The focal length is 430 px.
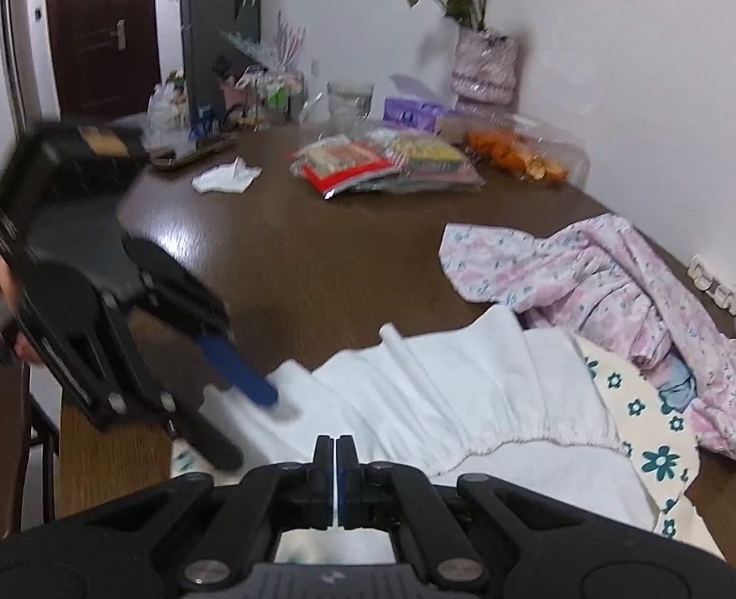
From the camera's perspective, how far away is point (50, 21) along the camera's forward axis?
2715 millimetres

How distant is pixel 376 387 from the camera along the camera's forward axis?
30.7cm

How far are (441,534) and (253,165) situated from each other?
2.227 ft

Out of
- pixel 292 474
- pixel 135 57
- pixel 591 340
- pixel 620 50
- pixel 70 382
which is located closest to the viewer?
pixel 292 474

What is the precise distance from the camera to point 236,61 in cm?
245.6

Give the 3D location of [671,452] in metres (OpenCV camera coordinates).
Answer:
(0.225, 0.103, 0.244)

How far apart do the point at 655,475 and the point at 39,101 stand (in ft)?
16.305

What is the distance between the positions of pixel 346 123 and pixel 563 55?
1.481 feet

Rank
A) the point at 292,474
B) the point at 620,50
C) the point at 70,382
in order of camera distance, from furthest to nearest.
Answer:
1. the point at 620,50
2. the point at 70,382
3. the point at 292,474

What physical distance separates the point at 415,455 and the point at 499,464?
0.057 meters

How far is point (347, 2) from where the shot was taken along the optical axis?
1426mm

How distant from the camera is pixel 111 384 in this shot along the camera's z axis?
0.556ft

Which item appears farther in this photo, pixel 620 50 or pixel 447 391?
pixel 620 50

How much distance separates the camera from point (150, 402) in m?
0.181

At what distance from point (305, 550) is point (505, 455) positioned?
141mm

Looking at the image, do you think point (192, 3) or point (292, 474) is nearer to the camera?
point (292, 474)

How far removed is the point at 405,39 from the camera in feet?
3.790

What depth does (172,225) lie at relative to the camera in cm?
49.9

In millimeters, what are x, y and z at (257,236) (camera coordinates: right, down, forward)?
(-126, -74, 483)

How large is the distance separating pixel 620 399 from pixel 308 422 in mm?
246

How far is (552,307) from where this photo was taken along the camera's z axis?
0.372 m

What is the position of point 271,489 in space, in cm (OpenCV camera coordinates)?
(-2.1, 4.1, 8.6)

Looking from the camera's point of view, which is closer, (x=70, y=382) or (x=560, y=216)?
(x=70, y=382)
